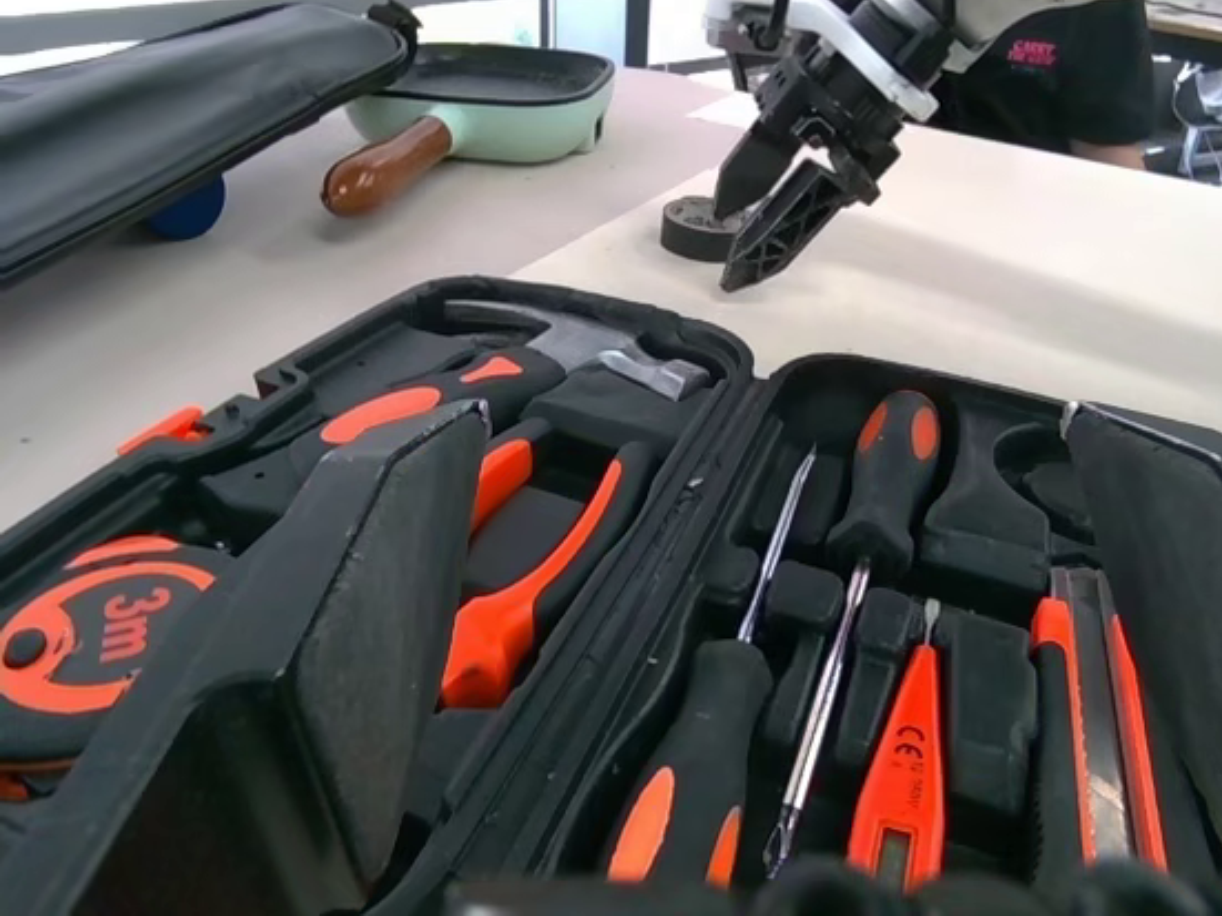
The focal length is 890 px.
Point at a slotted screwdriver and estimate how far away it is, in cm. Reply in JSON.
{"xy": [899, 444], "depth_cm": 27.6}
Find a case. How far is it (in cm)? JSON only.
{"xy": [282, 761], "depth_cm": 5.9}
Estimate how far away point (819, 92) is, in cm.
37.0
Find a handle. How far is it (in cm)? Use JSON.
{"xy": [378, 174], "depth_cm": 46.0}
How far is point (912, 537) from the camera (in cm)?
24.8
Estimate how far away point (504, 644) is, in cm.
19.5
